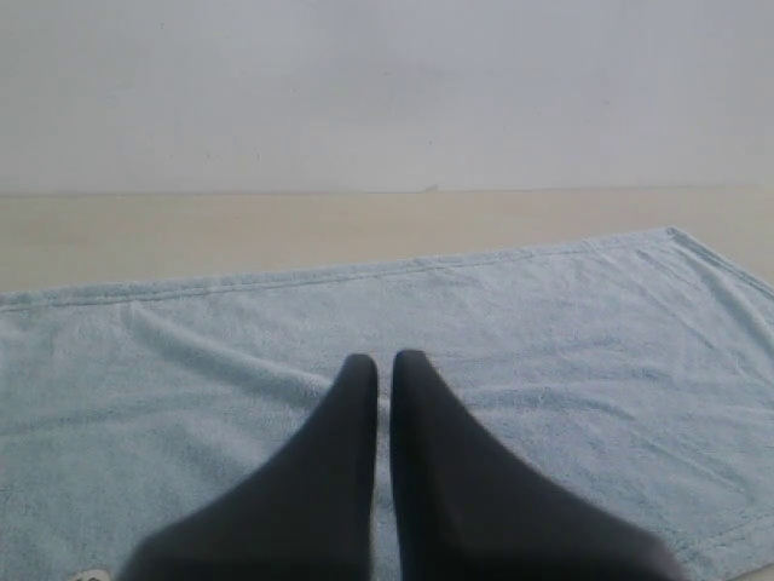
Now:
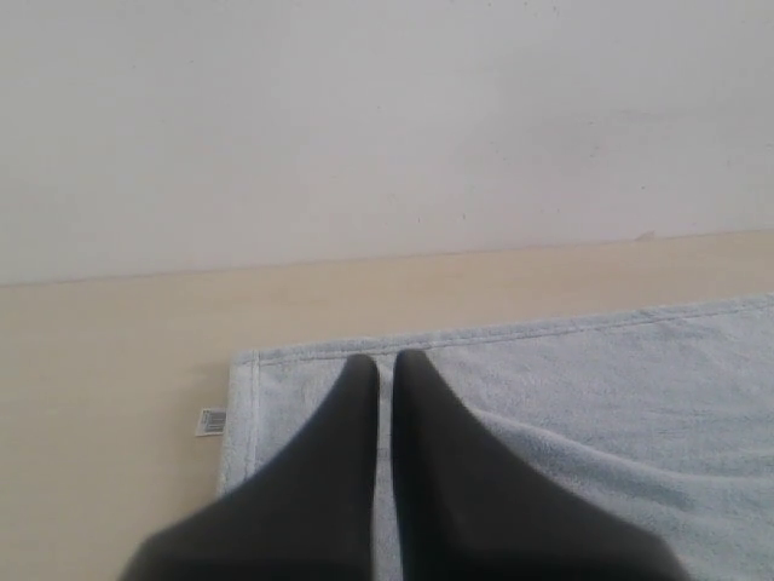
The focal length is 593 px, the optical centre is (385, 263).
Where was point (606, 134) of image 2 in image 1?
[399, 87]
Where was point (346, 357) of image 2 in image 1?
[109, 303]
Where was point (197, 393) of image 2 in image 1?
out of view
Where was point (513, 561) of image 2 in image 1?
on the gripper
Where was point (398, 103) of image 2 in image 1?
[184, 23]
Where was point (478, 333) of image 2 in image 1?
[260, 278]
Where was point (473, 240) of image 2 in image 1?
[266, 181]
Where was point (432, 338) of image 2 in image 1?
[211, 283]
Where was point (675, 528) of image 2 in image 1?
hidden
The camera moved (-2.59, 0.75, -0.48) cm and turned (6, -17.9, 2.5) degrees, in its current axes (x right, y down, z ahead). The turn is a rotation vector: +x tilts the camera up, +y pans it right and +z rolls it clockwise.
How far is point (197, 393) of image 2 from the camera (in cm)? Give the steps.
In image 1: out of view, so can't triangulate
Estimated depth ~ 48.3 cm
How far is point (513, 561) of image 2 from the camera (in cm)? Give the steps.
In image 1: it moves with the camera, so can't triangulate
Estimated depth ~ 5.1 cm
